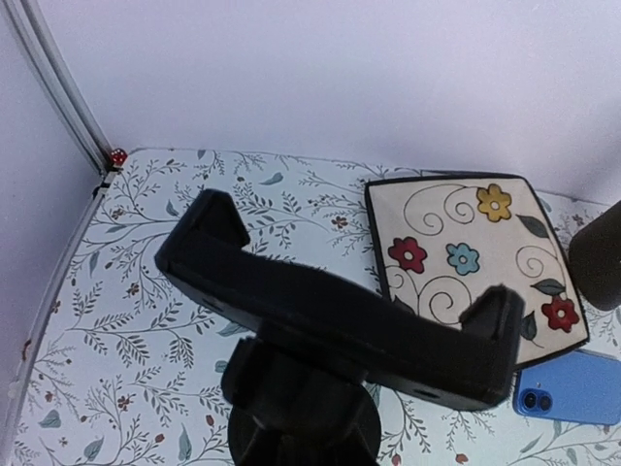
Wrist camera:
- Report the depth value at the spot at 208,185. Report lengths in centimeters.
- I'd estimate 36.8 centimeters.
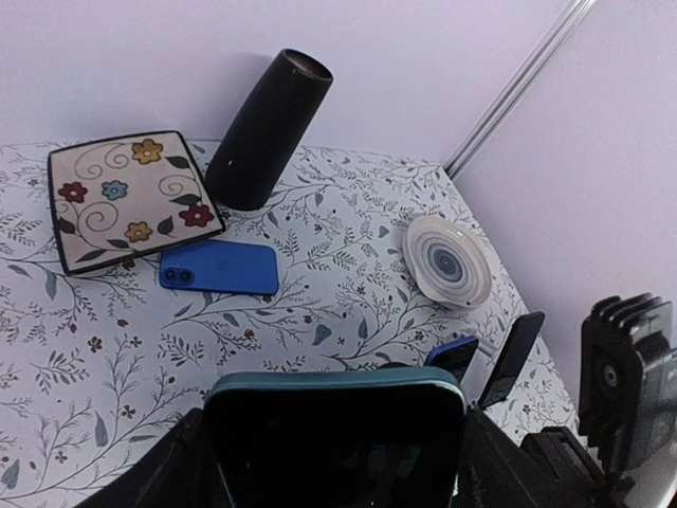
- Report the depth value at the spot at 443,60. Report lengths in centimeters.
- I'd estimate 56.5 centimeters.
